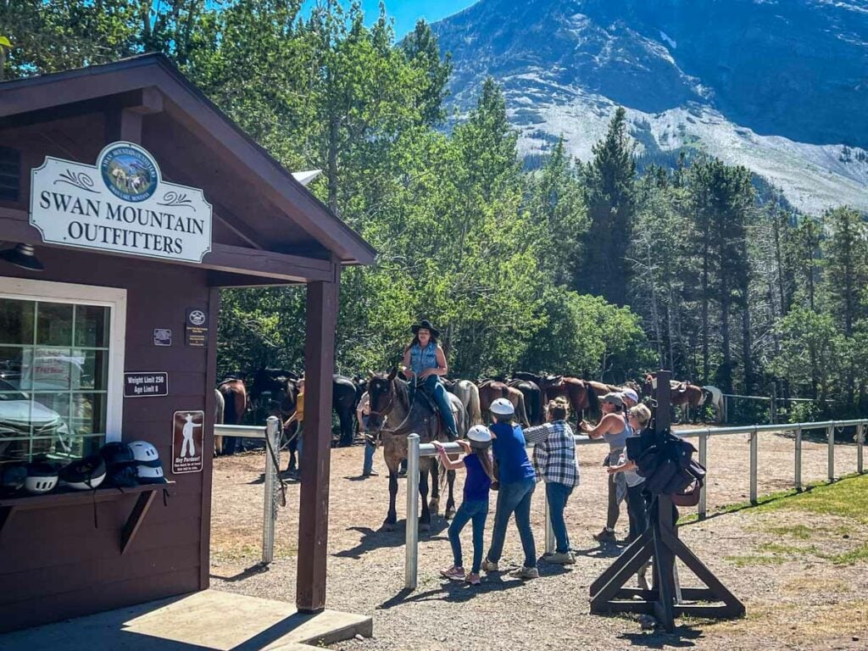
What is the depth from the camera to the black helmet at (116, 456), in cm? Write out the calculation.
Edges: (100, 454), (133, 454)
True span across the view: about 24.2 cm
Span in the image = 133 - 100 = 33 px
Focal length: about 940 px
Depth = focal length * true span / span in the image = 940 * 24.2 / 33 = 689.3 cm
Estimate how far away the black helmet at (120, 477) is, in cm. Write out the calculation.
Edges: (106, 476), (136, 476)
True span across the view: about 21.9 cm
Span in the image = 136 - 106 = 30 px
Depth = focal length * true span / span in the image = 940 * 21.9 / 30 = 686.2 cm
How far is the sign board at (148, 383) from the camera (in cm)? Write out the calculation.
Edges: (123, 385), (168, 384)
True span across the view: about 35.2 cm
Span in the image = sqrt((168 - 123)^2 + (385 - 384)^2) = 45 px
Depth = focal length * true span / span in the image = 940 * 35.2 / 45 = 735.3 cm
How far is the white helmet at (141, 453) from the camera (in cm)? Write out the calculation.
Edges: (130, 451), (158, 451)
True span across the view: about 20.9 cm
Span in the image = 158 - 130 = 28 px
Depth = focal length * true span / span in the image = 940 * 20.9 / 28 = 701.6 cm
